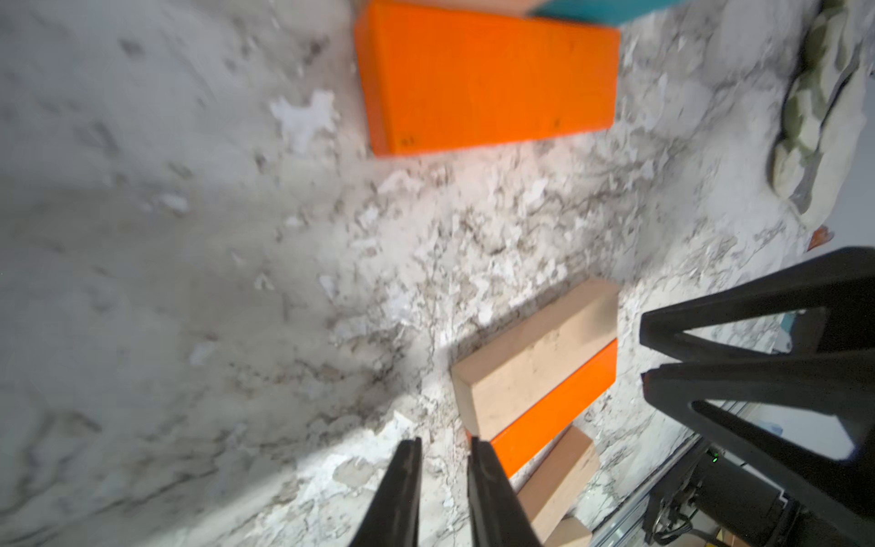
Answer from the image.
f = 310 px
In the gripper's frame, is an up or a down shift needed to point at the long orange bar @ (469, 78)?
Up.

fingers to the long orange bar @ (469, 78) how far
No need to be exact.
About 100 millimeters.

